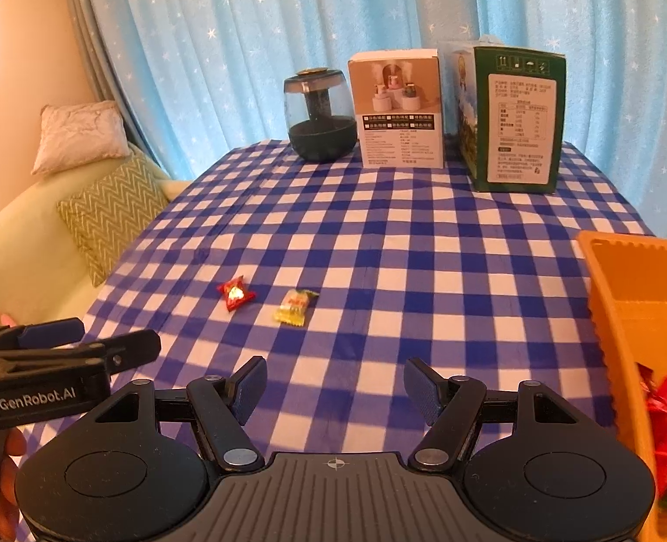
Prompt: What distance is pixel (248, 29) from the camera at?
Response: Looks like 0.716 metres.

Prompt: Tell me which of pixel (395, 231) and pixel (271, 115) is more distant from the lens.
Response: Pixel (271, 115) is the more distant one.

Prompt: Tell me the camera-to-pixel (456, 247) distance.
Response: 0.338 metres or so.

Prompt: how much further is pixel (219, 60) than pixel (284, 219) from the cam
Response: It's 0.374 metres farther away.

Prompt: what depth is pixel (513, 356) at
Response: 0.233 metres or so.

